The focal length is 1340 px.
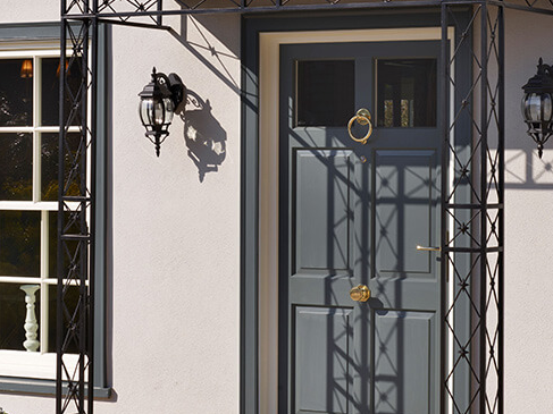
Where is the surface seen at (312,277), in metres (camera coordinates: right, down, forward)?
(0.22, 0.42, 7.94)

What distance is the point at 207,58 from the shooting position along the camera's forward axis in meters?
8.13

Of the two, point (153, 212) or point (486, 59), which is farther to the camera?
point (153, 212)

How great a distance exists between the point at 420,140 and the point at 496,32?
0.75 meters

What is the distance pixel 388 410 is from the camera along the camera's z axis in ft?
25.4

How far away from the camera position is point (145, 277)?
8348mm

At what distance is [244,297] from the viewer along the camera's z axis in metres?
7.98

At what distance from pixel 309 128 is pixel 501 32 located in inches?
57.2

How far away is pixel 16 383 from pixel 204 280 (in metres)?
1.53

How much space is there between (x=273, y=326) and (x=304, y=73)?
1530mm

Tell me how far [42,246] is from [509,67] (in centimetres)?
329

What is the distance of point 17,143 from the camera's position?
8819 millimetres

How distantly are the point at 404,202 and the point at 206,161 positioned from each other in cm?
129

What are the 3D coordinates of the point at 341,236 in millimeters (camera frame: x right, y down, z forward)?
(380, 173, 7848)

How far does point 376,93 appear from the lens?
775 centimetres

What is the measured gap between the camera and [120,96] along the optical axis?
8413mm

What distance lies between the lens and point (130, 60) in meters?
8.37

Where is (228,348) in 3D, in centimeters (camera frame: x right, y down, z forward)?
(-29, 86, 810)

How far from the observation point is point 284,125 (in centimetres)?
801

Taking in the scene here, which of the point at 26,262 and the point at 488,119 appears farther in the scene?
the point at 26,262

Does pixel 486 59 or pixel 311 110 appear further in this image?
pixel 311 110
